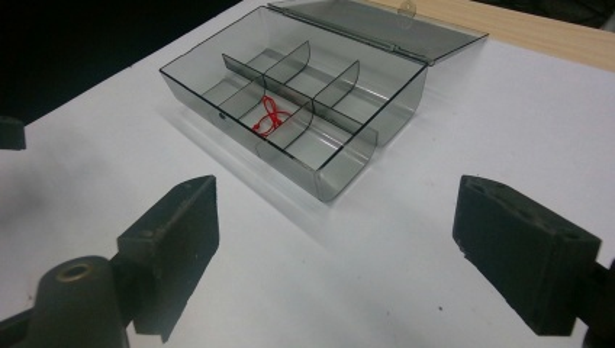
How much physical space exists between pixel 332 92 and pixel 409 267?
14.8cm

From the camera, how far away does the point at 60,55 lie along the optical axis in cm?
34.3

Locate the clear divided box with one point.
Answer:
(348, 163)

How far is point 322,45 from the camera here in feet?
0.94

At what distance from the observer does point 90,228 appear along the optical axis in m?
0.23

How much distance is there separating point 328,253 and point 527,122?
0.18 metres

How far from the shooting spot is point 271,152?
20.7cm

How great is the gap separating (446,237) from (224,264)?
0.14 metres

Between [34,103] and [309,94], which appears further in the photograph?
[34,103]

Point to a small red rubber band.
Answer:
[271, 118]

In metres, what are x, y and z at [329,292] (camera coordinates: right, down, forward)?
(0.013, 0.068, 0.181)

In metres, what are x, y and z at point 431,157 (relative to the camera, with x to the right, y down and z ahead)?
(0.089, -0.012, 0.226)

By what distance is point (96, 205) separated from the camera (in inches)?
9.57

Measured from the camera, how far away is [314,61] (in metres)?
0.31

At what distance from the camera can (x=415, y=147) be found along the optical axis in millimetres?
233

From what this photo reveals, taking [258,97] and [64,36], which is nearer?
[258,97]

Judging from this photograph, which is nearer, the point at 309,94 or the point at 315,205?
the point at 315,205

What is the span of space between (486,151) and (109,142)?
1.026 feet

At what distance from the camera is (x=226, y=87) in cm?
30.5
